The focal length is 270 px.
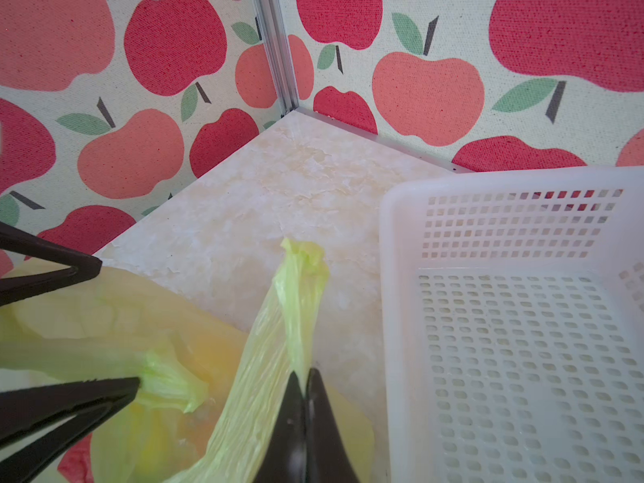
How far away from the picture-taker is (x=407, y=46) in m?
0.405

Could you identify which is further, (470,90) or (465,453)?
(470,90)

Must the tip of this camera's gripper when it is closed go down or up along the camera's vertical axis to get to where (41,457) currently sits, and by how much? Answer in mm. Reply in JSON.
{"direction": "down", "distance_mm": 40}

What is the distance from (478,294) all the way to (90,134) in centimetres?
60.7

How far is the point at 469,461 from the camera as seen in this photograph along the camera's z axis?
9.41 inches

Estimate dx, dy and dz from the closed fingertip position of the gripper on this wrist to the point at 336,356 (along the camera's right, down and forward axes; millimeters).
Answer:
(23, 70, 206)

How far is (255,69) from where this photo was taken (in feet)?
1.888

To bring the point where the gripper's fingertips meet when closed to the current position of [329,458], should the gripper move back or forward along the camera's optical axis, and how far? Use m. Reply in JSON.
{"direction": "back", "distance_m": 0.035}

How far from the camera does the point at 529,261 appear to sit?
0.319 meters

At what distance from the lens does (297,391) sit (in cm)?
8.2

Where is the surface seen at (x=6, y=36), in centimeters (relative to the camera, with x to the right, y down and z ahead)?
(-40.5, -24.6, 30.6)

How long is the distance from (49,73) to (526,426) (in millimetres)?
679

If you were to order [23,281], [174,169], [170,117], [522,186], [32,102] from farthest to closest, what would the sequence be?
[174,169] > [170,117] > [32,102] > [522,186] > [23,281]

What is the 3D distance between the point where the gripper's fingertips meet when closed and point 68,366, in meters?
0.141

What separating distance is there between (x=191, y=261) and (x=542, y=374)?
1.428ft

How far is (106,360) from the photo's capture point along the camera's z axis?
14.5cm

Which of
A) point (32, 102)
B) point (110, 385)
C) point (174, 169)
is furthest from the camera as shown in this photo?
point (174, 169)

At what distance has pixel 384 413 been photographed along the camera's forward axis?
269 millimetres

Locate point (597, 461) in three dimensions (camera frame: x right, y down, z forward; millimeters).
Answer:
(209, 158, 231)

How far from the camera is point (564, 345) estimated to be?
27.7cm

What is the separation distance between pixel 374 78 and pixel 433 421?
1.557 ft

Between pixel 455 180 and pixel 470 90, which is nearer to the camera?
pixel 455 180

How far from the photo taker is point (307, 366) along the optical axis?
9.4 centimetres

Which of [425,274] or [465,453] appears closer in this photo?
[465,453]

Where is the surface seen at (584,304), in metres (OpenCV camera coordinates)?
(0.263, 0.059, 0.295)

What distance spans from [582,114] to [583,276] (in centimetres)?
17.3

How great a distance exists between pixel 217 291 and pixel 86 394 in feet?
0.853
